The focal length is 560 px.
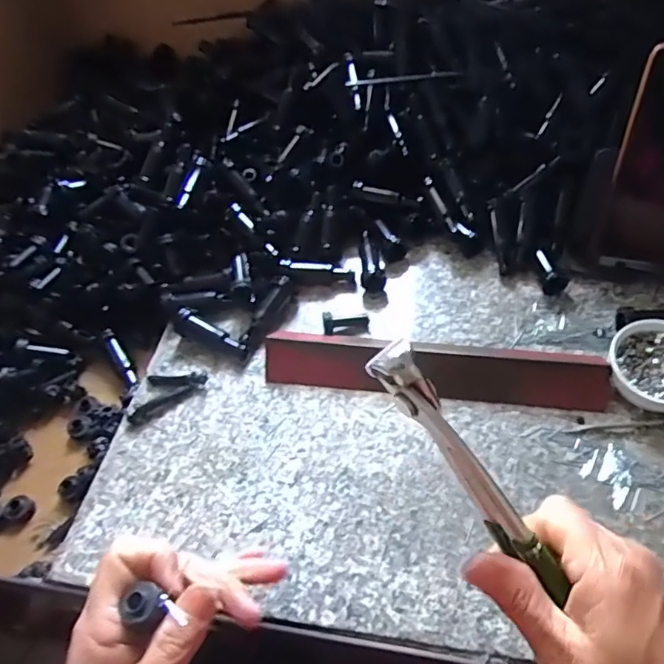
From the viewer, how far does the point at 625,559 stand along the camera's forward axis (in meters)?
0.22

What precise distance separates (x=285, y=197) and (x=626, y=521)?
0.39 m

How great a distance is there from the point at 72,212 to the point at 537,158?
0.44 meters

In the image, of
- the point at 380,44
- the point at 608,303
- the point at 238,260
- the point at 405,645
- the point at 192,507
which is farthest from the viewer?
the point at 380,44

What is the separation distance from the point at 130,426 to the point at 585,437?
0.34 meters

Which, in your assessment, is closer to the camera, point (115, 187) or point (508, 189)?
point (508, 189)

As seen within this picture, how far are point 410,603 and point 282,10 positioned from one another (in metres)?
0.60

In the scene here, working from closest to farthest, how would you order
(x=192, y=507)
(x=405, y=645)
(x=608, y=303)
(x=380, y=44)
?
(x=405, y=645) < (x=192, y=507) < (x=608, y=303) < (x=380, y=44)

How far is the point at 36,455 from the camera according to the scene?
481 mm

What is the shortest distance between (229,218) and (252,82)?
7.20 inches

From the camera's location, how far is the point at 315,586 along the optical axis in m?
0.36

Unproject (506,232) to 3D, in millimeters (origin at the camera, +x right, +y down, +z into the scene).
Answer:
(156, -88, 488)

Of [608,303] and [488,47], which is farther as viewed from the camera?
[488,47]

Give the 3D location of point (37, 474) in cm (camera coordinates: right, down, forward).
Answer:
(-23.2, 11.4, 47.3)

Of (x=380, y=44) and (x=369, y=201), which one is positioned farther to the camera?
(x=380, y=44)

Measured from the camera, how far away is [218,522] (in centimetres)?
39.4

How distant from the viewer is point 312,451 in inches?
16.40

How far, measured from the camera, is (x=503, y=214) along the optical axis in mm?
488

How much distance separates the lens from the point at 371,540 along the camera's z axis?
1.213 ft

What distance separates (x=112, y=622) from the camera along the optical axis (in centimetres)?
26.5

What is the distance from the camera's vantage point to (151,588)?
0.27 metres

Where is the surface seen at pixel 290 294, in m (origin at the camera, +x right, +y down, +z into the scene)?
(-0.034, -0.033, 0.502)

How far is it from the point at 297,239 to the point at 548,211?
0.23 meters
